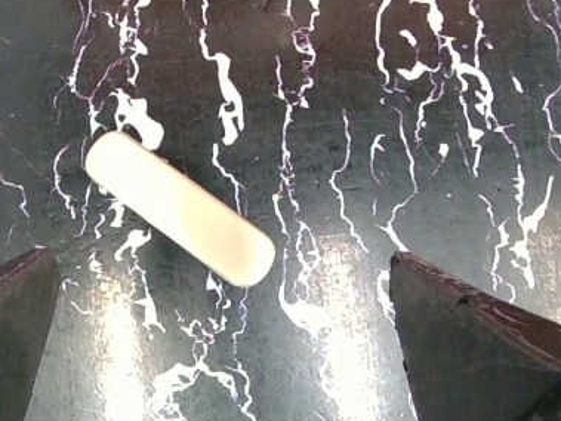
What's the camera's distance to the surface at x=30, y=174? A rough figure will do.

31 centimetres

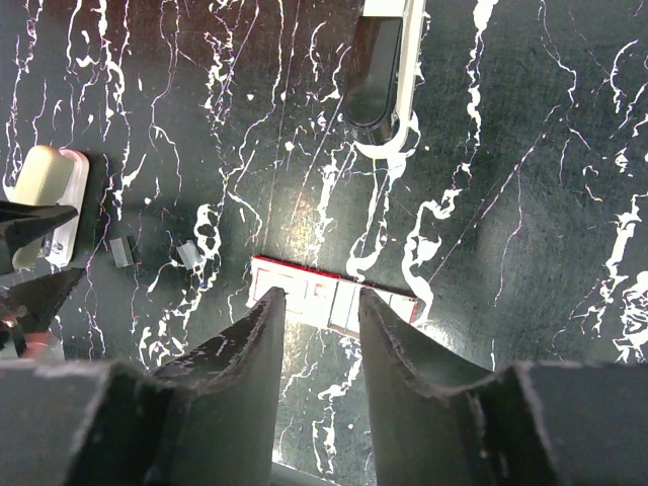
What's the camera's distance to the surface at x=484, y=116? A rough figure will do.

25 centimetres

